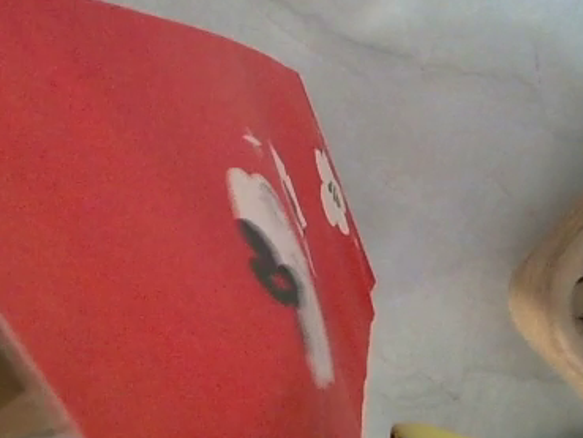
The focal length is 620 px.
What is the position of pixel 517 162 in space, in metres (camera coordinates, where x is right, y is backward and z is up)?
(0.132, -0.365, 0.033)

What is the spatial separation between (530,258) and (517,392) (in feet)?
0.301

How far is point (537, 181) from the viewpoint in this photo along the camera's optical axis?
366 millimetres

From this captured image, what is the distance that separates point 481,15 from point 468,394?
0.727ft

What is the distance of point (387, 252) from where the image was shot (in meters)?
0.357

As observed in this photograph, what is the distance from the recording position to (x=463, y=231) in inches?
14.21

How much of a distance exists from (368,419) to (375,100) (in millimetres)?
183

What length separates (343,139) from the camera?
36.0 centimetres

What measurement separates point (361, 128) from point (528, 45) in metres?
0.113

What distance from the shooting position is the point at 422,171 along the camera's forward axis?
1.186ft

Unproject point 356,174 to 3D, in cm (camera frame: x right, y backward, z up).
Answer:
(3.7, -35.9, 2.5)

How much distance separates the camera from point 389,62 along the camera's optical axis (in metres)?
0.364

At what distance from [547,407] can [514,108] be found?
174mm

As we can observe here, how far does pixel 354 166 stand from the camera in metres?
0.359

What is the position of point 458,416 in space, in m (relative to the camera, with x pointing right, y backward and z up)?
(0.095, -0.355, -0.113)

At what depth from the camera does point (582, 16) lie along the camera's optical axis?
0.373 m

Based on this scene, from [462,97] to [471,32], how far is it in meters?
0.039

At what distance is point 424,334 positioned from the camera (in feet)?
1.168
